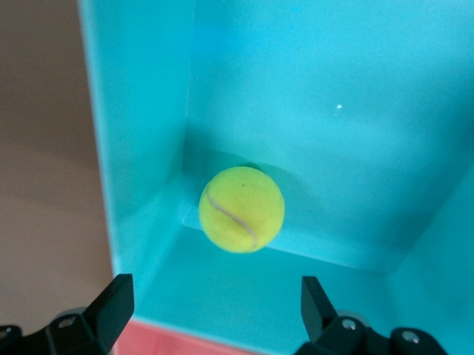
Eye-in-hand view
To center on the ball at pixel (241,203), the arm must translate right.
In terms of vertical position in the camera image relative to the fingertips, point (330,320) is further down.
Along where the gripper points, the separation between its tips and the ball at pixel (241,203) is 27 millimetres.
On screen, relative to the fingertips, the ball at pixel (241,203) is higher.
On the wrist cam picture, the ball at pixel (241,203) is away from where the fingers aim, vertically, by 41 millimetres up.
